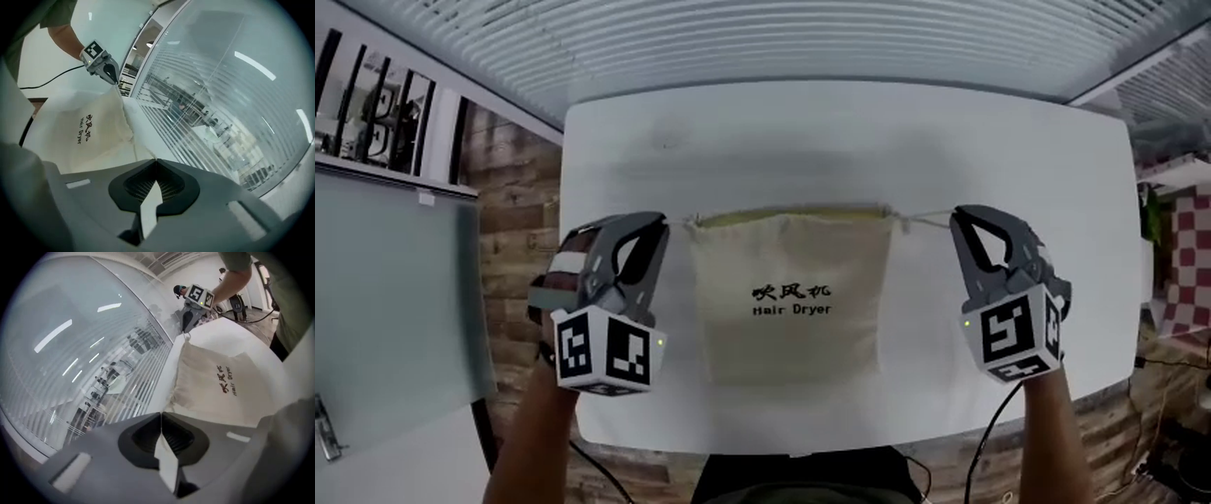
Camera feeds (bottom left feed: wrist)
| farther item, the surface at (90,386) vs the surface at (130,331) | surface at (130,331) |
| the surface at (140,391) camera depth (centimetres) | 39.3 |
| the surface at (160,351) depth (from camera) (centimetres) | 60.6 |
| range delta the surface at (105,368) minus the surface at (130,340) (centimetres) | -11.6 |
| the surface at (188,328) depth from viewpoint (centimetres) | 27.1 |
